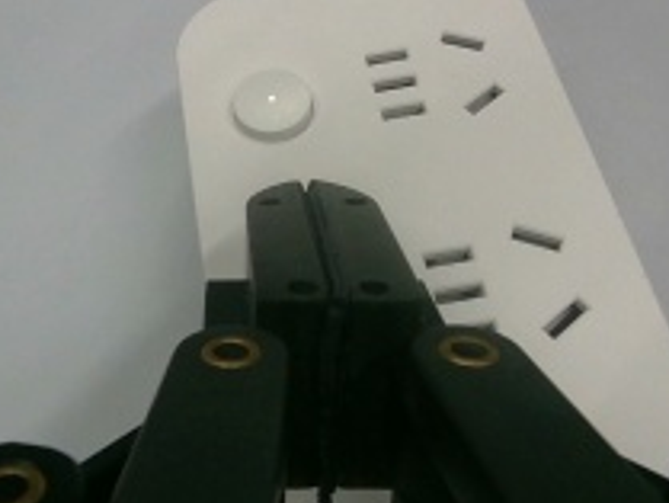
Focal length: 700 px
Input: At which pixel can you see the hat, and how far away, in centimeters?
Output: Can't see any hat.
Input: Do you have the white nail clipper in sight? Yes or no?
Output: No.
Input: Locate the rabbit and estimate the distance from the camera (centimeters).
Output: Not in the image.
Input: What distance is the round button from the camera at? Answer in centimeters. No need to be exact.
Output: 13
